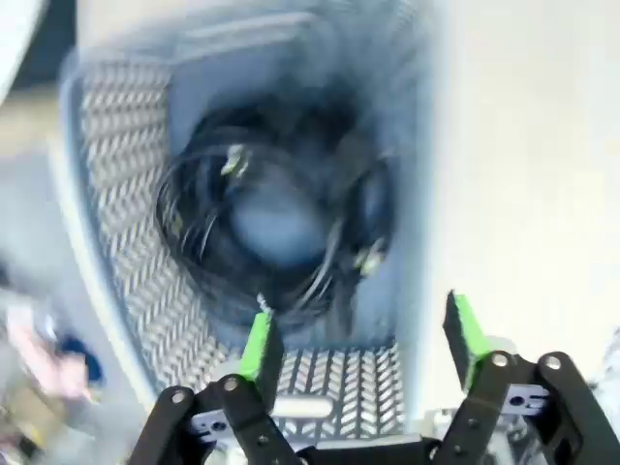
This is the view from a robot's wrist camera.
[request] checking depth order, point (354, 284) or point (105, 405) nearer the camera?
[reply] Point (354, 284)
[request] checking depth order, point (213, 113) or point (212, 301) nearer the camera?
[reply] Point (213, 113)
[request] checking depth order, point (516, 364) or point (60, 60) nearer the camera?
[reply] Point (516, 364)
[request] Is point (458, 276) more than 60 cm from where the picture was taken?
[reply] Nope
